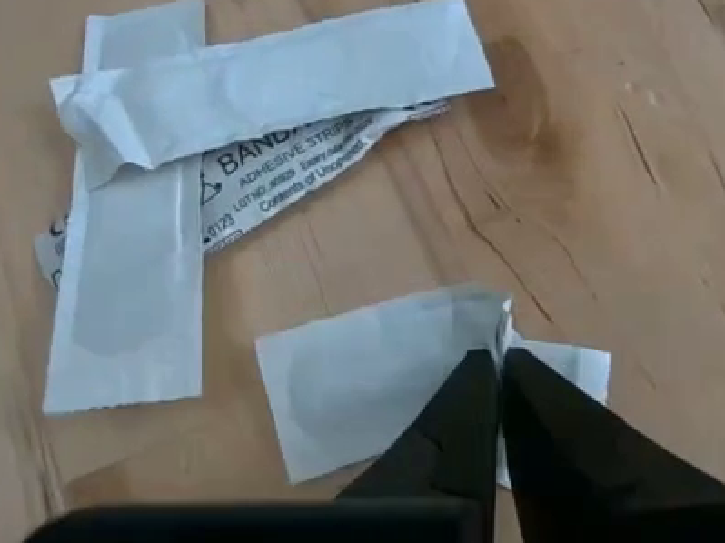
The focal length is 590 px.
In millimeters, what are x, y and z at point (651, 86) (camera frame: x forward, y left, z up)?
(104, -54, 35)

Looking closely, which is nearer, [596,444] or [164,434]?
[596,444]

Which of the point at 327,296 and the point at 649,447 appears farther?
the point at 327,296

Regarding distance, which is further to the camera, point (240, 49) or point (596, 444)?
point (240, 49)

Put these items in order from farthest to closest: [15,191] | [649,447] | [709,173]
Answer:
[15,191], [709,173], [649,447]

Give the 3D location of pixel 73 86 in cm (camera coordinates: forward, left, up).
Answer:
(11.8, 5.3, 3.5)

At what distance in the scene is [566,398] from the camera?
0.08 m

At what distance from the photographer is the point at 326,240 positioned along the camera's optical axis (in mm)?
110

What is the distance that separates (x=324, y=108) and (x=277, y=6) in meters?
0.03

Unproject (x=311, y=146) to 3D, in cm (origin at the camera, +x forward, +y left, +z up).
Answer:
(11.3, 0.9, 2.3)

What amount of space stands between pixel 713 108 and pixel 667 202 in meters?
0.02

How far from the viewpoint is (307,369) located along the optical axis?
4.17 inches

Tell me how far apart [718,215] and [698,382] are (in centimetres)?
3.0

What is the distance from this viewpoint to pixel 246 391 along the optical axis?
10.7 cm

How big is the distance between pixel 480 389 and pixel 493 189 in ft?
0.13

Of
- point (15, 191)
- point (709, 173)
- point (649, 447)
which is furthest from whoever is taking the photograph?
point (15, 191)

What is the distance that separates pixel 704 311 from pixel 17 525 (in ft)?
0.41

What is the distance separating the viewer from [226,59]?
0.12m

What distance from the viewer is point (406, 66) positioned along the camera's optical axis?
111mm

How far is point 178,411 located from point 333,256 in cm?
3.8

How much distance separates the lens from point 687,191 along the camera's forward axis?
3.93 inches

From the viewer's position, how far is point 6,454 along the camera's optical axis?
0.371 ft

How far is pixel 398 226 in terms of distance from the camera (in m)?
0.11
